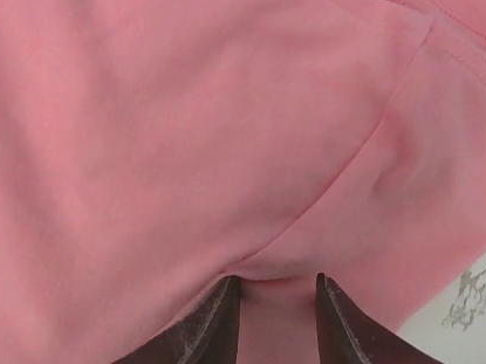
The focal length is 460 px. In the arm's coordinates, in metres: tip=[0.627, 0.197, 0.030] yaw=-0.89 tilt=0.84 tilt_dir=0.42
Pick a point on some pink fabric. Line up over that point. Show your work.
Pink fabric: pixel (148, 121)
Where the gripper would land: (273, 286)
Offset right in the image ≈ -0.038 m
Offset up in the image ≈ 0.053 m
Image right, in the arm's axes = (cos(yaw), sin(yaw)) = (cos(-0.89), sin(-0.89)) = (0.629, -0.777)
Image up, in the arm's axes = (-sin(yaw), cos(yaw)) = (0.777, 0.629)
Move = offset right × image right + offset up × image up = -0.038 × (0.629, -0.777) + 0.053 × (0.777, 0.629) = (0.017, 0.063) m
Target = tip + move = (0.627, 0.197) + (0.017, 0.063) = (0.644, 0.260) m
Distance to move = √(0.017² + 0.063²) = 0.065 m
Lined up before moving (within 0.02 m)? 0.065 ≥ 0.02, so no
